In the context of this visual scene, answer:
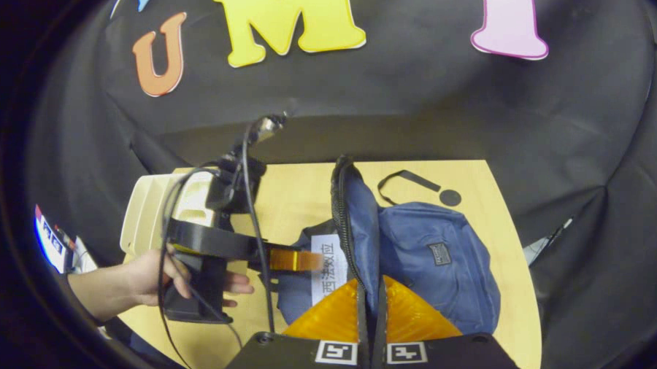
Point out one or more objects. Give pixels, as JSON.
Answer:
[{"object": "book", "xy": [327, 265]}, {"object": "schoolbag", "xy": [433, 261]}, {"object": "bookshelf", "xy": [144, 221]}]

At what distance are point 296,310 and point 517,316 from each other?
16.92 inches

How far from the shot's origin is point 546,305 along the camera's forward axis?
2.115 ft

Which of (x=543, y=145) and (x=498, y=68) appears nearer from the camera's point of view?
(x=498, y=68)

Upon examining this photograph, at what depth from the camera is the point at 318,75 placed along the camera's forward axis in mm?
506

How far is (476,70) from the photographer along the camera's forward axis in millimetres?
386

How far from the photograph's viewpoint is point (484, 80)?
39.9 centimetres

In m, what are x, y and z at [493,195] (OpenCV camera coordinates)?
(0.425, 0.026, 0.516)

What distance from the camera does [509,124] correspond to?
468 millimetres

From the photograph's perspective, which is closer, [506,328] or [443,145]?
[506,328]

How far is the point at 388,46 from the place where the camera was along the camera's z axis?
413mm

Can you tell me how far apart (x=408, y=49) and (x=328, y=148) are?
375 mm

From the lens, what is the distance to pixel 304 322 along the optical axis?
90 millimetres

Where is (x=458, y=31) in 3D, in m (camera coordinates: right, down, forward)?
(0.238, -0.356, 0.335)

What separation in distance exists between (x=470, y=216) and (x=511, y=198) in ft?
0.960

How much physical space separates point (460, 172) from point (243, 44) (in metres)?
0.701

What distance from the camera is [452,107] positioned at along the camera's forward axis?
48.3 cm

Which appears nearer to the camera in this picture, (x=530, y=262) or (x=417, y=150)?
(x=417, y=150)
